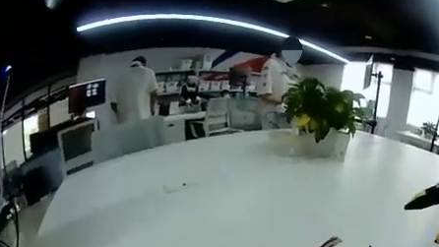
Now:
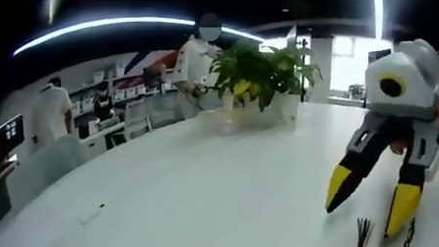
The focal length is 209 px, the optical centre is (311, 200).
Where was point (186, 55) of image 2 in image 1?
[269, 71]
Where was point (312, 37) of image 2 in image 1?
[394, 67]
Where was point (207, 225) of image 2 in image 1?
[247, 214]
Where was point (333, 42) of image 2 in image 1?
[414, 75]
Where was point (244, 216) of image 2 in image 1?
[270, 215]
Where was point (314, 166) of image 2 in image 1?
[333, 196]
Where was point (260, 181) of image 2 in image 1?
[290, 197]
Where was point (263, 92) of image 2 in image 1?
[320, 128]
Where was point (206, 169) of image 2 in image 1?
[260, 180]
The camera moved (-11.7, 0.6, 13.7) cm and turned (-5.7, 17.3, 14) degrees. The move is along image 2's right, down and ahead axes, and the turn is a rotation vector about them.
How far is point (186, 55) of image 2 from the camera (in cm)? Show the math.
Match in image 1: (269, 71)
Lens distortion: too large to triangulate
Depth ≈ 98.6 cm
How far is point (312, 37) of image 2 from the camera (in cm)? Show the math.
Match in image 1: (394, 67)
Lens distortion: too large to triangulate
Depth ≈ 439.9 cm
